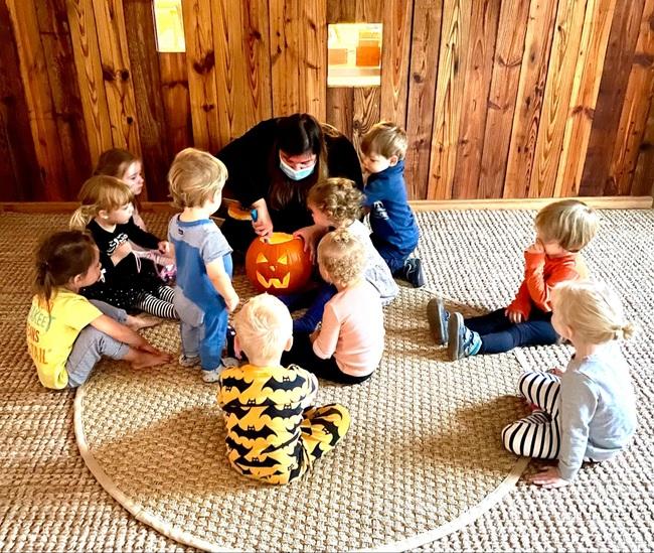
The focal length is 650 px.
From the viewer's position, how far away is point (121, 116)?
106 inches

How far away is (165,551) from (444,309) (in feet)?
3.69

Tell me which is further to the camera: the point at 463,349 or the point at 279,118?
the point at 279,118

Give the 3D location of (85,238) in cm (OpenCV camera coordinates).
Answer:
(-68, -11, 184)

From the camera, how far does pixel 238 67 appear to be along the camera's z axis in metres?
2.62

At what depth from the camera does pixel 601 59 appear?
270 cm

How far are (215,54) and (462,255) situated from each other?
126 cm

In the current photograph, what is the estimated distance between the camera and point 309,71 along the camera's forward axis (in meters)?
2.64

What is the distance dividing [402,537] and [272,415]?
402 millimetres

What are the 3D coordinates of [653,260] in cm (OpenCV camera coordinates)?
(129, -6, 257)

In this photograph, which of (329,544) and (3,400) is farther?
(3,400)

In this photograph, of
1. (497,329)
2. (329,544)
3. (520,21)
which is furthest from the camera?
(520,21)

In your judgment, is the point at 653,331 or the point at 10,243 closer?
the point at 653,331

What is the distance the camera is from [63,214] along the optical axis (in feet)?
9.52

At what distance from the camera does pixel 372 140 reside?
224 centimetres

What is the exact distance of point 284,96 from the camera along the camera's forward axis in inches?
106

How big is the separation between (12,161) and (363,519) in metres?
2.21

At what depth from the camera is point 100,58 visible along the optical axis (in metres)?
2.59

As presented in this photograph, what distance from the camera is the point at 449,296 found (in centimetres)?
234

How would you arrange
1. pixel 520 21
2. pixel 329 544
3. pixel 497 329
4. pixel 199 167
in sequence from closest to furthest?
pixel 329 544
pixel 199 167
pixel 497 329
pixel 520 21

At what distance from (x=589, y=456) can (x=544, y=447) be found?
0.11m

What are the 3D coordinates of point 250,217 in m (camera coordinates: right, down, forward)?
(-0.29, -0.22, 2.44)

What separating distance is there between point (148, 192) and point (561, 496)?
2.10 m
